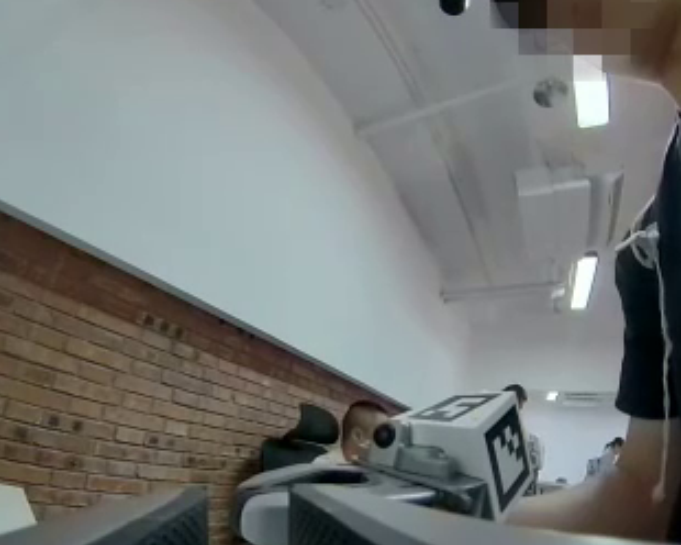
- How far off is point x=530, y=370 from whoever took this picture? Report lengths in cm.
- 410.3 centimetres
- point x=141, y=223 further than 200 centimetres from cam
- No
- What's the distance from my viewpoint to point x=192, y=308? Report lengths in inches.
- 42.7 inches
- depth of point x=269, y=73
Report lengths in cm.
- 146.9 centimetres
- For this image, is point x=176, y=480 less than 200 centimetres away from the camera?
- Yes
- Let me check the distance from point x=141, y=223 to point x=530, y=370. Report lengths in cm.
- 466.9 centimetres
